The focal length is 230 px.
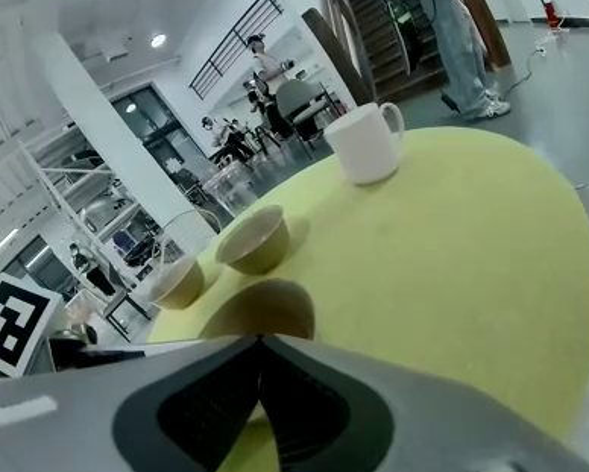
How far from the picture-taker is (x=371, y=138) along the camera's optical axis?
273 millimetres

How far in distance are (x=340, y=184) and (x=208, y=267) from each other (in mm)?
287

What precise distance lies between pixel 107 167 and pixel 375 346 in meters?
2.070

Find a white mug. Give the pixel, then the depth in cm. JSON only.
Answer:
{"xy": [365, 140], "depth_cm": 27.5}

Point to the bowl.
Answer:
[267,311]

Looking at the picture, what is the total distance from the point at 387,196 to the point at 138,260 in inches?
74.01

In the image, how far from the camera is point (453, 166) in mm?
238

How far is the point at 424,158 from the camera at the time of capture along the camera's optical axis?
285mm

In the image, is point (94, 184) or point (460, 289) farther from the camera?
point (94, 184)

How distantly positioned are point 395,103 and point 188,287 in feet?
8.502

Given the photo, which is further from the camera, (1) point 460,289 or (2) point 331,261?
(2) point 331,261

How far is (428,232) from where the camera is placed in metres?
0.195

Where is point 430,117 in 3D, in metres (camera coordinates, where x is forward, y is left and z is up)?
(1.476, -1.023, 0.849)

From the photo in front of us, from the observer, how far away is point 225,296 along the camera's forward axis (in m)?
0.307

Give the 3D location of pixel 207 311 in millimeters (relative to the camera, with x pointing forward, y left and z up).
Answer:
(300, 120, -108)

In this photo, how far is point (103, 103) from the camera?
118.3 centimetres

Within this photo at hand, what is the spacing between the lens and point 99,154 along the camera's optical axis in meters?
1.261

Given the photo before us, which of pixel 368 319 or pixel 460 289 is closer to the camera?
pixel 460 289

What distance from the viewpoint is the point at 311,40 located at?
187.9 centimetres
